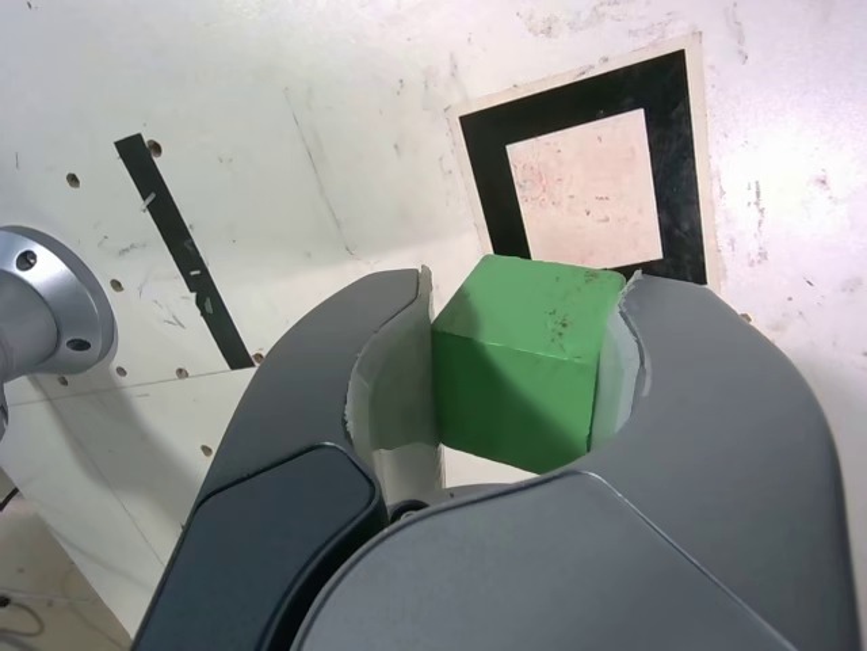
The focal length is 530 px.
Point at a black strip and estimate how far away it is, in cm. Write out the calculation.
Pixel: (133, 152)
Edges: (126, 137), (242, 368)
Size in the image = √((242 - 126)² + (368 - 137)²) = 258 px
Real size ≈ 15.0 cm
Distance from the camera = focal length · real size / size in the image = 530 · 15.0 / 258 = 30.8 cm
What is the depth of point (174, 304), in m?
0.334
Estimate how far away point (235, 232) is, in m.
0.300
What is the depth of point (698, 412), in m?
0.068
